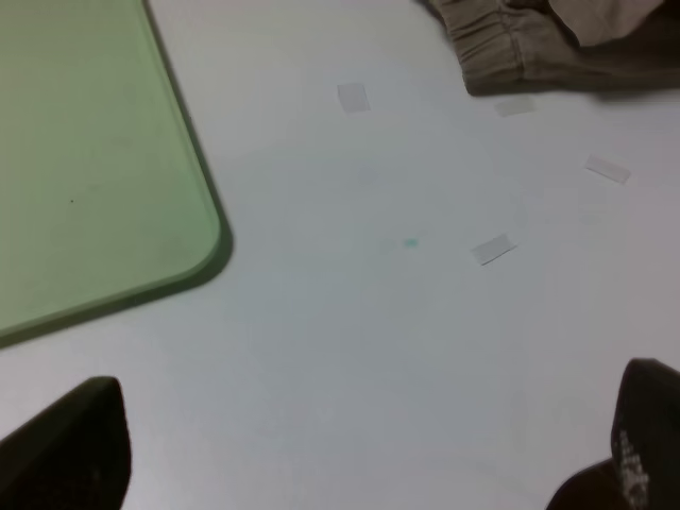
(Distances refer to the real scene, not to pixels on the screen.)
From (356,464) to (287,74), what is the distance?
0.962ft

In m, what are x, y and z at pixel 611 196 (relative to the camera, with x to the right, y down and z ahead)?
(0.181, -0.037, 0.434)

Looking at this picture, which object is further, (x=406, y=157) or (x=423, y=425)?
(x=406, y=157)

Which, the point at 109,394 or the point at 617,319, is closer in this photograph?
the point at 109,394

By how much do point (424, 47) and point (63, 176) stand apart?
0.933ft

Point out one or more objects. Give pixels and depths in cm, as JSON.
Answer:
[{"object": "tray", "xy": [85, 158], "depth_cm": 44.1}]

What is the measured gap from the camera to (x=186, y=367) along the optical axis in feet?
1.197

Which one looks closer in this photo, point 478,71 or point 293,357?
point 293,357

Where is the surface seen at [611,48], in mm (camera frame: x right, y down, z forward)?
(194, -145, 464)

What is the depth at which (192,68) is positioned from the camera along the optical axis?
1.618 feet

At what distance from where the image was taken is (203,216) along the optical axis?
417mm

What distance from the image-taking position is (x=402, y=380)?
1.189ft

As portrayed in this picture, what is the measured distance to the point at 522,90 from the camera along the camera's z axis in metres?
0.486

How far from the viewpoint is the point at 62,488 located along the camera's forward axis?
8.4cm

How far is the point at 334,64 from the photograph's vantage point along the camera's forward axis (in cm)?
49.9

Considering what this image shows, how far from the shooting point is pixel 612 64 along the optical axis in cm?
46.6

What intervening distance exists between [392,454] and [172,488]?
0.114 metres

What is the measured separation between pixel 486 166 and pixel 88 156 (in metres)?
0.271
